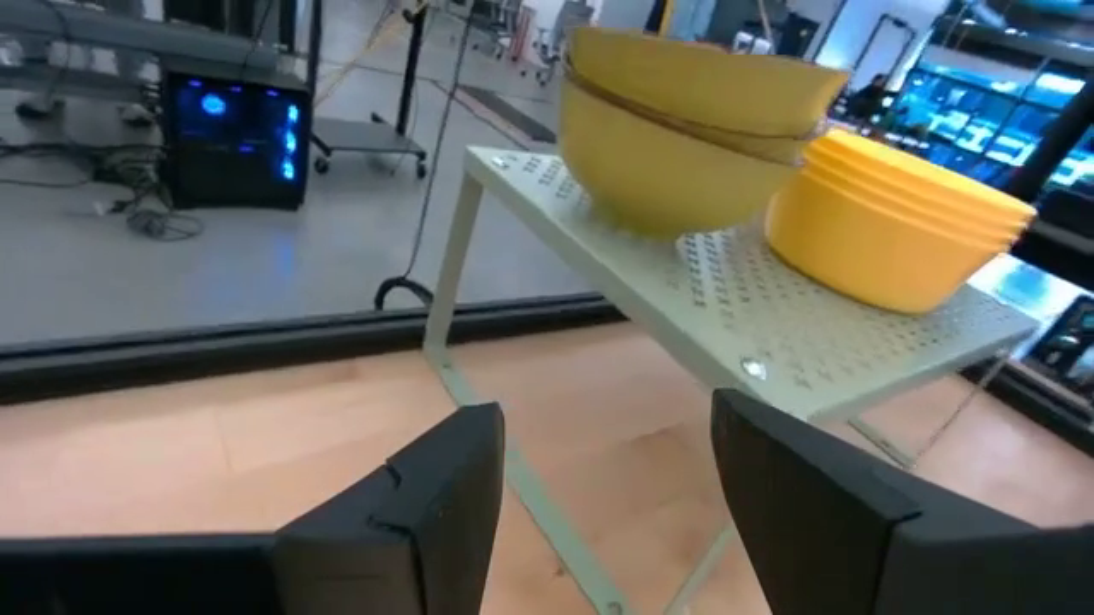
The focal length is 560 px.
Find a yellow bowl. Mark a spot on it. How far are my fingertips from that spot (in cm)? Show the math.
Where the fingertips would meet: pixel (602, 410), depth ≈ 11.0 cm
Yellow bowl: pixel (670, 185), depth ≈ 21.9 cm
Forward = object depth - fingertip depth = 21.9 - 11.0 = 10.9 cm
Right of the fingertips ≈ 3.7 cm
Down from the fingertips ≈ -7.0 cm
Straight-line distance = sqrt(forward^2 + right^2 + down^2) = sqrt(10.9^2 + 3.7^2 + (-7.0)^2) = 13.5 cm
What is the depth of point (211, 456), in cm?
24.7
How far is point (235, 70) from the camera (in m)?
1.929
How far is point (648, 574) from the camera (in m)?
0.265
